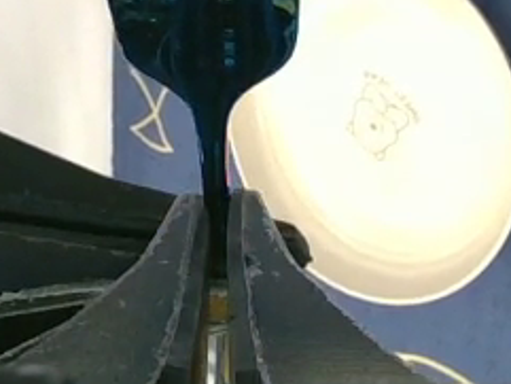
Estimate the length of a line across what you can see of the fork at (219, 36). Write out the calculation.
Physical size ≈ 2.5 cm
Edge pixels: (138, 69), (298, 6)
Size in pixels = √((298 − 138)² + (69 − 6)²) = 172 px
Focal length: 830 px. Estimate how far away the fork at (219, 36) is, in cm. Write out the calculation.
Distance from the camera = focal length × physical size / size in pixels = 830 × 2.5 / 172 = 12.1 cm
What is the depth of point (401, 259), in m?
0.464
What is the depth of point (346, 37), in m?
0.470
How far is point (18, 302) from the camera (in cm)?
13.8
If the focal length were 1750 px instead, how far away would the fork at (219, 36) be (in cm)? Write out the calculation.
Distance from the camera = focal length × physical size / size in pixels = 1750 × 2.5 / 172 = 25.4 cm
